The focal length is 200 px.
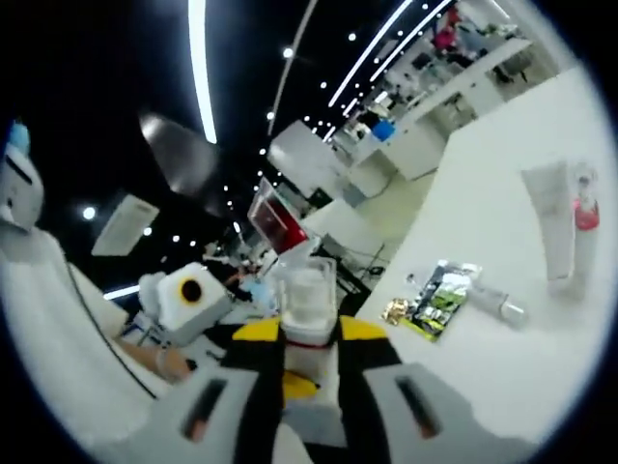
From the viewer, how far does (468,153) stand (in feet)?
1.742

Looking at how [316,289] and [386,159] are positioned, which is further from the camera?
[386,159]

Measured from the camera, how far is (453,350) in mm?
206

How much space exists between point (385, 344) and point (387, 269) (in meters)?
0.497

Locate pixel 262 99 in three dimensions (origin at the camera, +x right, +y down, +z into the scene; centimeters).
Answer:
(-84.8, -230.8, 296.0)

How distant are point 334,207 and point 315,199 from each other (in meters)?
2.699

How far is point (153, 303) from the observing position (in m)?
0.143

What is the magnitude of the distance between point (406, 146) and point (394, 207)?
2.898ft

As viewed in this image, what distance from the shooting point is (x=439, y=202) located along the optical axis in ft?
1.733

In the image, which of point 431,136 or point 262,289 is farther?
point 431,136

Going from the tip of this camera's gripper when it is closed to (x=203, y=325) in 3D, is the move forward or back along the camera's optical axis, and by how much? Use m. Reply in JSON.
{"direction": "forward", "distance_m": 0.032}

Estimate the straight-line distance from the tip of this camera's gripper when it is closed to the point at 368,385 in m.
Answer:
0.078

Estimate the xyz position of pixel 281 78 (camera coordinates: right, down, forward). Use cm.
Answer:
(-47.6, -250.3, 264.4)

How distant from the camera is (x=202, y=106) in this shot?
1.655 meters

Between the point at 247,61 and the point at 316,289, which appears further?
the point at 247,61

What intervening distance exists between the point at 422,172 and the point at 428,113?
2.929 ft

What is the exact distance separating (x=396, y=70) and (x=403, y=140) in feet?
11.899

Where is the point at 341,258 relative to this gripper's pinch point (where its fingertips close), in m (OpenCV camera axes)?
(0.330, 0.260, 2.058)

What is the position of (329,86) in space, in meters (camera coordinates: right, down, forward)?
(0.498, -3.645, 4.193)

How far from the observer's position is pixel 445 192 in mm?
531

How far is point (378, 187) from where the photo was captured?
3538mm

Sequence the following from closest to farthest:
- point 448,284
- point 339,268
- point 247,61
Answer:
point 448,284 < point 339,268 < point 247,61

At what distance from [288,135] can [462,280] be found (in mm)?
4831

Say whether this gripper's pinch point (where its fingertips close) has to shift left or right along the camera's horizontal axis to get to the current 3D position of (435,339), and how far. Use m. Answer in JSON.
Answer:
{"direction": "right", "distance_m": 0.196}

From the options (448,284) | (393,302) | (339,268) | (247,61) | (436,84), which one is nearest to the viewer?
(448,284)

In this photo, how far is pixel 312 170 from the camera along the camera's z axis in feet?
14.606

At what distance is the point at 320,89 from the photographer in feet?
13.340
